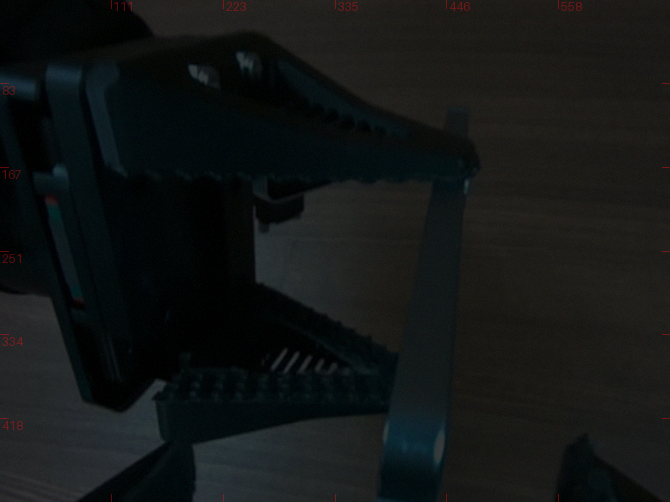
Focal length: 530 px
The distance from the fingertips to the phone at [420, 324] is 3.2 cm.
